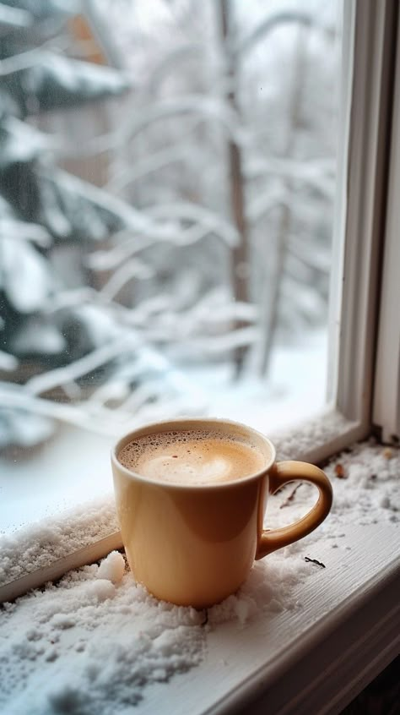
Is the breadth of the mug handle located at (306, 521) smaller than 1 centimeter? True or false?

False

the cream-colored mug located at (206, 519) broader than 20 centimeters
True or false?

False

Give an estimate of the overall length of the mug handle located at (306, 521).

5.7 centimeters

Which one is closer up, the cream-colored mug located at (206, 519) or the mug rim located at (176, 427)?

The cream-colored mug

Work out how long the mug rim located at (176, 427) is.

8.8 centimeters

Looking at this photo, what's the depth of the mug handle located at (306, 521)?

42.1 centimeters

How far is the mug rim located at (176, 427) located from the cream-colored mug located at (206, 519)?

8.0 centimeters

